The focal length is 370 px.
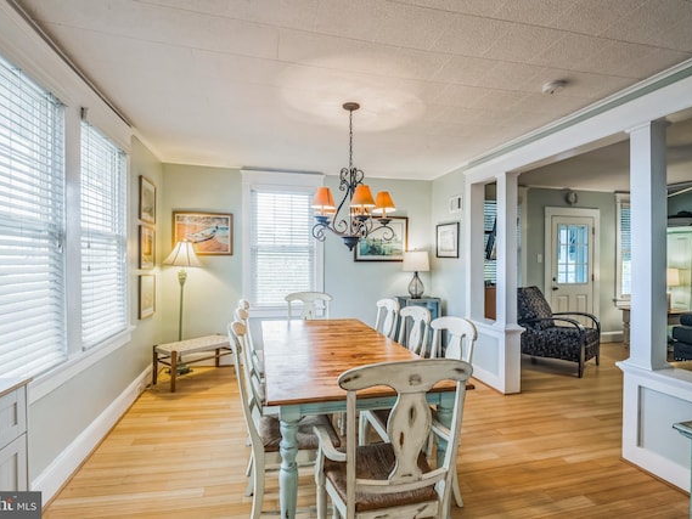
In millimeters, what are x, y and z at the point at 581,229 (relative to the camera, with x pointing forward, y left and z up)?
(5841, -3774, 488)

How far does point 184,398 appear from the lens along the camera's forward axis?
3.57 metres

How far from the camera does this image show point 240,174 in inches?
184

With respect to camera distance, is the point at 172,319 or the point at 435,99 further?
the point at 172,319

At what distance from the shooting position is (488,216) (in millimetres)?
5328

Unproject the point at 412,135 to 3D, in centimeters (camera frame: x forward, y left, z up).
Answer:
(340, -62, 116)

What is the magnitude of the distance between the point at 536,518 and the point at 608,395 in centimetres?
244

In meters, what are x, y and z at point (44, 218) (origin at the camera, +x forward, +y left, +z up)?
(2.07, 1.70, 0.23)

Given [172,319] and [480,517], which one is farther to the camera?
[172,319]

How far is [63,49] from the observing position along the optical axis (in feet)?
6.69

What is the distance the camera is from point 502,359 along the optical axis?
3.75m

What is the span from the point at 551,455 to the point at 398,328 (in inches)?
106

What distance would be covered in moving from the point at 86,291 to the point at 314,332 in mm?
1680

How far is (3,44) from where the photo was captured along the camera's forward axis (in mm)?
1638

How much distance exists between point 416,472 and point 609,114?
8.84 ft

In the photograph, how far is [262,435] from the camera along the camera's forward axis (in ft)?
6.29

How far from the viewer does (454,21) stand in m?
1.74

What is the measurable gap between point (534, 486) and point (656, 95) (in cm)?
251

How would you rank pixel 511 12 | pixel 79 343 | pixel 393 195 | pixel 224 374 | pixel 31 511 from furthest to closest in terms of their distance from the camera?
pixel 393 195
pixel 224 374
pixel 79 343
pixel 511 12
pixel 31 511

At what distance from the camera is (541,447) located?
2672 millimetres

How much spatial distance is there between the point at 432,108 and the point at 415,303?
2.61 m

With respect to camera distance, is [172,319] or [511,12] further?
[172,319]

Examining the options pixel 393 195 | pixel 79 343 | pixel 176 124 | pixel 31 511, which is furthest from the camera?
pixel 393 195
